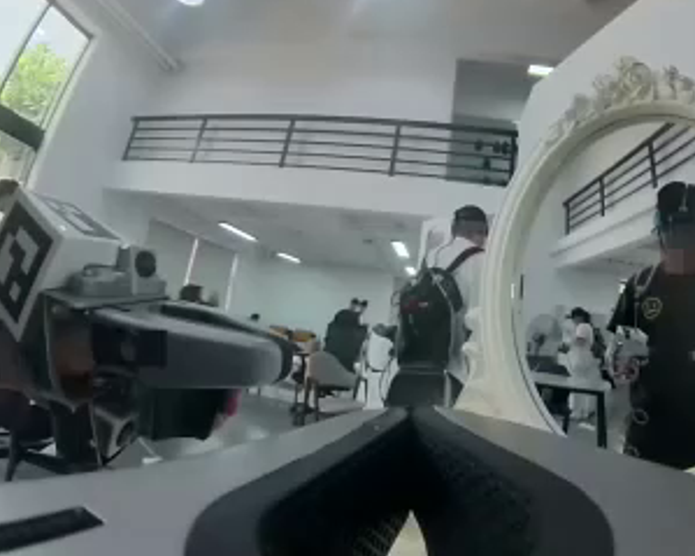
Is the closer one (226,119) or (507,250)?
(507,250)

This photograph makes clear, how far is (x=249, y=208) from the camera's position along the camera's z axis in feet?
15.433

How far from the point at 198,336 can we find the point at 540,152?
62.7 cm

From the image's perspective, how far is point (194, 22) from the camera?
4689mm

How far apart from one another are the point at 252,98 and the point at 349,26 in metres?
1.807

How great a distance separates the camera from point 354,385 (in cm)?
312.2

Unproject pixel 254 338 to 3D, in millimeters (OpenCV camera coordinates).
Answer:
(-52, 34, 198)

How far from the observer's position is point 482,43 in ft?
13.834

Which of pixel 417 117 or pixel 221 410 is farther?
pixel 417 117

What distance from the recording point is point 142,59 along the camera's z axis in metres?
4.943

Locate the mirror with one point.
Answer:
(686, 312)

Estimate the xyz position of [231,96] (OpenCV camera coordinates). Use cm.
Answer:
(-181.2, -260.7, 480.8)

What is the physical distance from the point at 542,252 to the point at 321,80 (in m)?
4.904

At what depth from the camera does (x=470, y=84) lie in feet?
13.863

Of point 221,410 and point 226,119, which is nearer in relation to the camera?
point 221,410

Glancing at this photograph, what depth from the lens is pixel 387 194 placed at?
13.788 ft

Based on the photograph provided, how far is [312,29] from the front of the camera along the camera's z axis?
4625 millimetres

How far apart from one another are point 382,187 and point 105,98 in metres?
4.435
